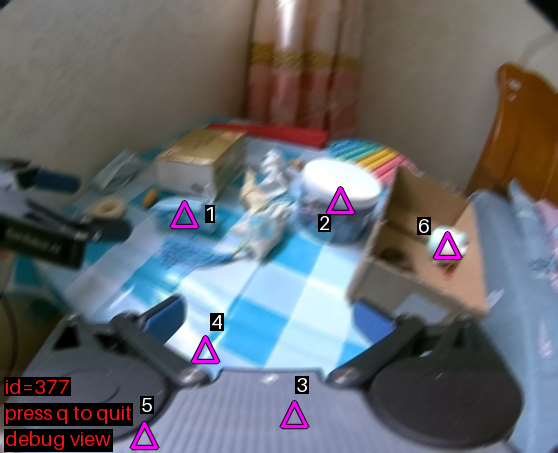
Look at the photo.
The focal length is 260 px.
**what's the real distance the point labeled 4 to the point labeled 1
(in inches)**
6.0 inches

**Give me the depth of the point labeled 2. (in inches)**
10.5 inches

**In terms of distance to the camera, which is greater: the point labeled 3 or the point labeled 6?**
the point labeled 6

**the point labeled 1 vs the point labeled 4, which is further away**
the point labeled 1

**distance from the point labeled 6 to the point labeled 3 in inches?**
12.0 inches

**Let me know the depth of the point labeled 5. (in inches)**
1.4 inches

